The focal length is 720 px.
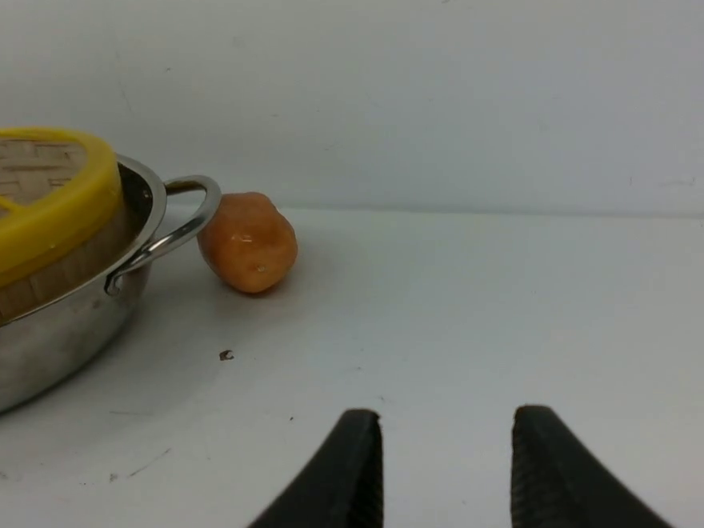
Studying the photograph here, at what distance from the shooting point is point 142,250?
0.398m

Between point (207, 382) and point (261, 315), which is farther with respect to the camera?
point (261, 315)

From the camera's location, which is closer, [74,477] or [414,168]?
[74,477]

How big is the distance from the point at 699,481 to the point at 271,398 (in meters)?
0.220

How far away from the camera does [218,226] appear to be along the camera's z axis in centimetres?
46.5

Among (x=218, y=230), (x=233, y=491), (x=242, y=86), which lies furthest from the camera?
(x=242, y=86)

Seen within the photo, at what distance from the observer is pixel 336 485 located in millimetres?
89

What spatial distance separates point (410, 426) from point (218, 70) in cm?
34.0

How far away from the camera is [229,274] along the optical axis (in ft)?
1.556

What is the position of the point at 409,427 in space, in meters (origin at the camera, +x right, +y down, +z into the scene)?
(0.029, 0.084, 0.370)

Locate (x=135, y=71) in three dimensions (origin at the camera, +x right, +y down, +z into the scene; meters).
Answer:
(-0.169, -0.152, 0.597)

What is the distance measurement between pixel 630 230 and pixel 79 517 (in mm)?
414

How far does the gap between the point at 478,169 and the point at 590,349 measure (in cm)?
20.9

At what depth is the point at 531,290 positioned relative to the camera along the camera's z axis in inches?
18.69

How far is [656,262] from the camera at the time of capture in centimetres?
49.4

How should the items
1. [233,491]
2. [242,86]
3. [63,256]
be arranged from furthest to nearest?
[242,86] > [63,256] > [233,491]

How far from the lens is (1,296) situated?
0.360 metres

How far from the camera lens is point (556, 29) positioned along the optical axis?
0.503 metres

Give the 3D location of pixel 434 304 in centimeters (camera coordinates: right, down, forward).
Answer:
(5.4, 2.6, 46.8)

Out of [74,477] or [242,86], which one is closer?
[74,477]

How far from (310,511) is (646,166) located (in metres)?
0.524

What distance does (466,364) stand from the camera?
41.0 cm

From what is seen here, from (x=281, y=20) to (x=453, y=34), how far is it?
12.7 cm
